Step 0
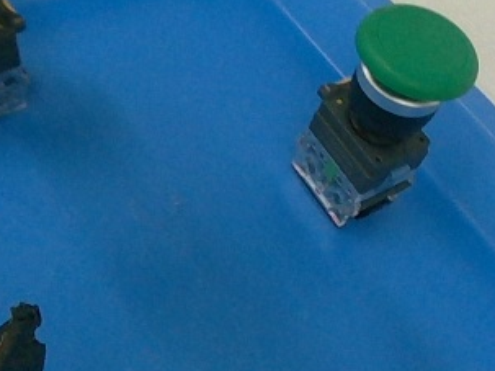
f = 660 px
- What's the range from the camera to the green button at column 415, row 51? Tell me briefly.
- About 0.196 m.
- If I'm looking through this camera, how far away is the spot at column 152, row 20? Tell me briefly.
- 0.287 m.
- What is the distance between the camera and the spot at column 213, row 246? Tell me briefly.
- Its depth is about 0.230 m.
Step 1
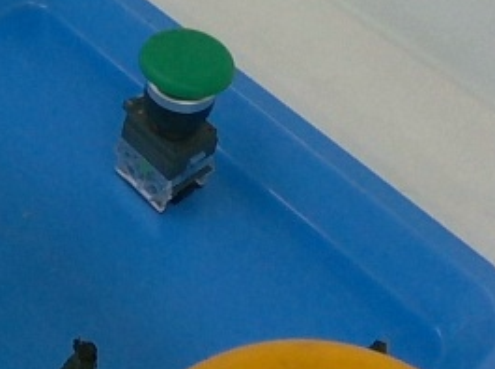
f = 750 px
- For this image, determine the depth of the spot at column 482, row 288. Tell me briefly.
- The depth is 0.323 m.
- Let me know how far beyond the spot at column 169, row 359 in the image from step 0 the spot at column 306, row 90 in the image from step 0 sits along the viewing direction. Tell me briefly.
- Around 0.078 m deeper.
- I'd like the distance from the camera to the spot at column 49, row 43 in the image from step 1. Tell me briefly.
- I'd say 0.392 m.
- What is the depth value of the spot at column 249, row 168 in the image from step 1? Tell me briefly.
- Its depth is about 0.365 m.
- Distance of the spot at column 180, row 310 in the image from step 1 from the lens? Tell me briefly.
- Approximately 0.309 m.
